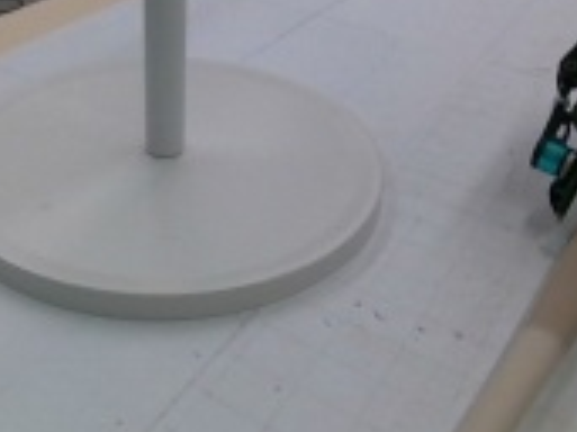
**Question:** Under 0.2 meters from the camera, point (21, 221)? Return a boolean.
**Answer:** false

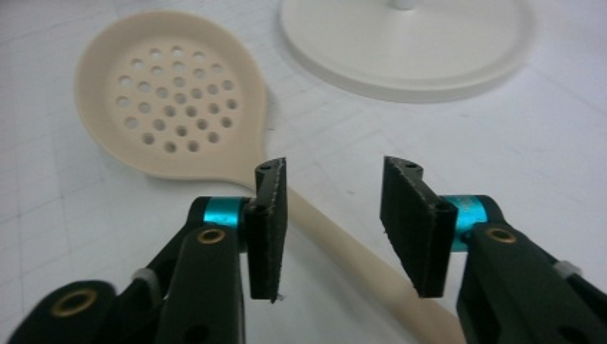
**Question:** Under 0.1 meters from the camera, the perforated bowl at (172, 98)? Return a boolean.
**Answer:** false

